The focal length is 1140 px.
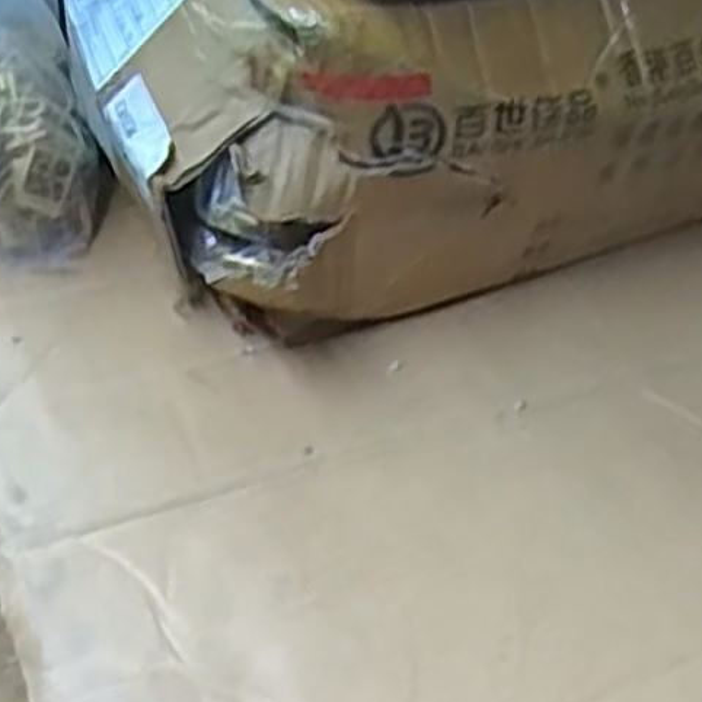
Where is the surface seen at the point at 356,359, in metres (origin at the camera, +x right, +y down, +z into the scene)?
(0.002, 0.004, 0.528)

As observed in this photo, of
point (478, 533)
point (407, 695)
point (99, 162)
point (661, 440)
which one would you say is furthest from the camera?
point (99, 162)

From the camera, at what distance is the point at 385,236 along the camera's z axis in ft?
1.63

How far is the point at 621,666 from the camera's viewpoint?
41.9 centimetres

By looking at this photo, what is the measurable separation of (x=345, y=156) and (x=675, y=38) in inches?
6.58

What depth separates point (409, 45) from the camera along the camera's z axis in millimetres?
462

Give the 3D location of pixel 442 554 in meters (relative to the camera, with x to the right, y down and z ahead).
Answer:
(0.035, 0.079, 0.448)

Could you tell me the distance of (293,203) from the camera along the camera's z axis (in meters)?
0.48

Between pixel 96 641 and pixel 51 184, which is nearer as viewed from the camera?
pixel 96 641

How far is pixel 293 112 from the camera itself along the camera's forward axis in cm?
47.2

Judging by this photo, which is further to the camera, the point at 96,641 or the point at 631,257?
the point at 631,257

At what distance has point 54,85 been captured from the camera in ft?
1.92

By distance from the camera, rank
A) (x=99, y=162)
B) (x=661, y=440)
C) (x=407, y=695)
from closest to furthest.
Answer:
(x=407, y=695) → (x=661, y=440) → (x=99, y=162)

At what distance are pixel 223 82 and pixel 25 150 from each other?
0.393ft

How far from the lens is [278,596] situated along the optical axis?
0.43 m

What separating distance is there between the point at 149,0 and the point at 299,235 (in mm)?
146

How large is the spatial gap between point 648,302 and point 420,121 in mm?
170

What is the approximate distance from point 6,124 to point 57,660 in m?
0.28

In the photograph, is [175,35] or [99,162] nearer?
[175,35]

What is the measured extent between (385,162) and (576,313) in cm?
14.1

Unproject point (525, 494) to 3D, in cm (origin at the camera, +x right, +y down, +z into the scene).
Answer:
(7.2, 6.0, 47.8)

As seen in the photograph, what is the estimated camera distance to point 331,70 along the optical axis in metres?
0.46

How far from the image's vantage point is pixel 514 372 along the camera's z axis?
0.53 metres
